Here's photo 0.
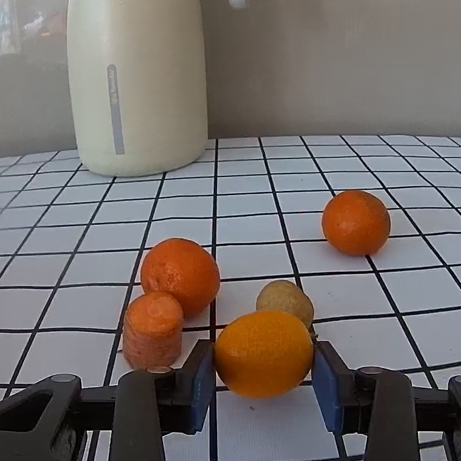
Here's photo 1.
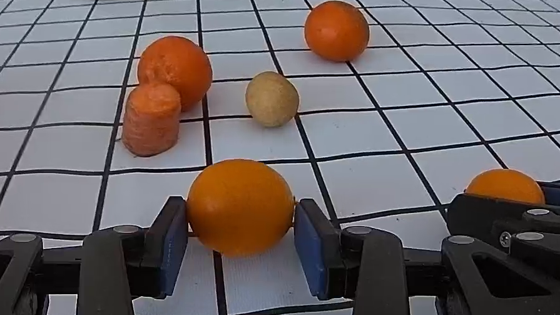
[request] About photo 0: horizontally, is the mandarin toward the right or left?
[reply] right
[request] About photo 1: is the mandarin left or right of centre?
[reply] left
